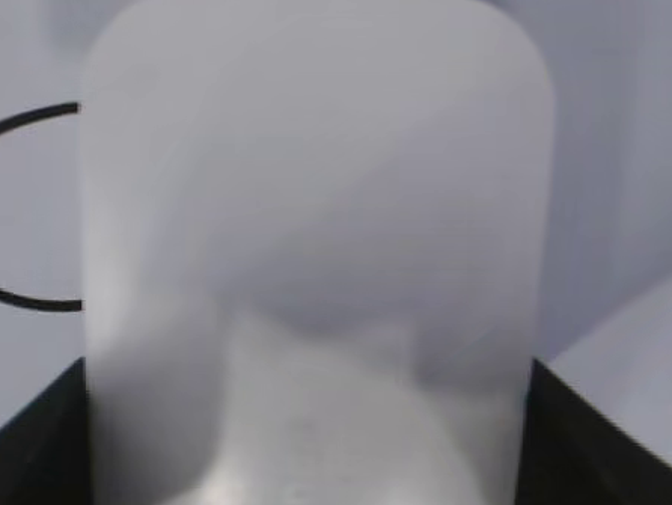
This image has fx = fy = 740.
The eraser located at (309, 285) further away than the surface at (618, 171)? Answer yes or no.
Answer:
no
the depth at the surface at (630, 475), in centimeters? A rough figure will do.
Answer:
Approximately 8 cm.
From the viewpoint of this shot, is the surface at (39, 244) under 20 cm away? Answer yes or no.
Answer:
yes
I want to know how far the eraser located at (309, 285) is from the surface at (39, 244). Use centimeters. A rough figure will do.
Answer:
The distance is about 6 cm.
